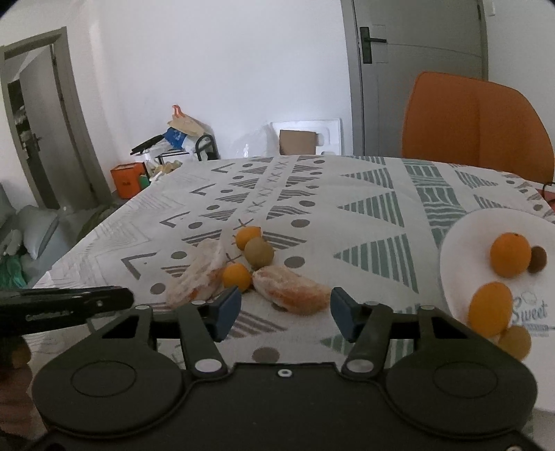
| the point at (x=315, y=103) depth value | 1.47 m. |
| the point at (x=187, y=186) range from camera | 0.42 m. |
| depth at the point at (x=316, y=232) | 0.26 m. |
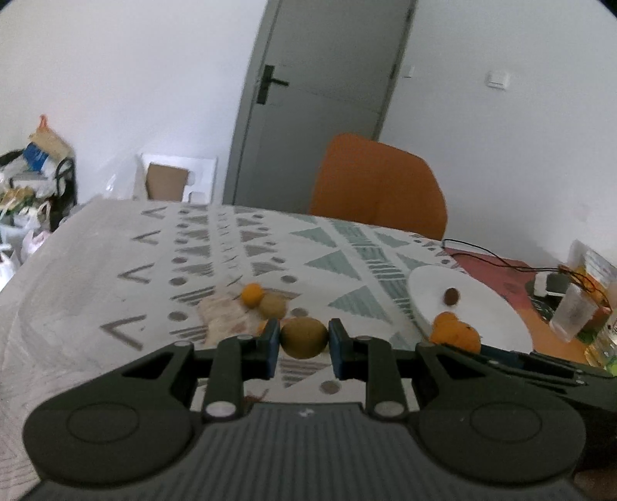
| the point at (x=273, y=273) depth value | 0.34 m. |
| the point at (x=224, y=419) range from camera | 0.06 m. |
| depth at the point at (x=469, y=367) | 0.08 m. |
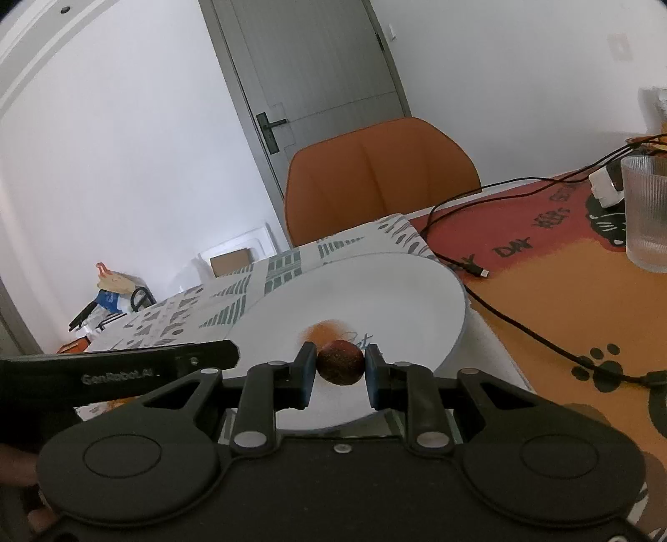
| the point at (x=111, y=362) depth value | 0.10 m. |
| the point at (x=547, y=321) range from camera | 0.21 m. |
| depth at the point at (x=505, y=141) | 0.85 m. |
